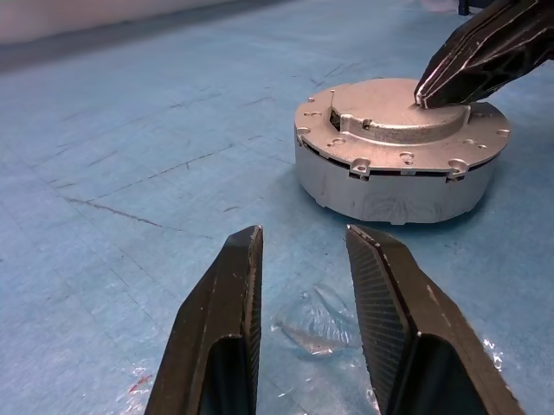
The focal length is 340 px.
Which is the far one, the spot at (130, 287) or the spot at (86, 387)?
=> Probably the spot at (130, 287).
Work out how far the spot at (310, 381) is from the camera's viewpoint. Use mm.
=> About 104 mm from the camera.
Say the depth of the spot at (324, 211). Use mm.
=> It's roughly 167 mm from the lens.
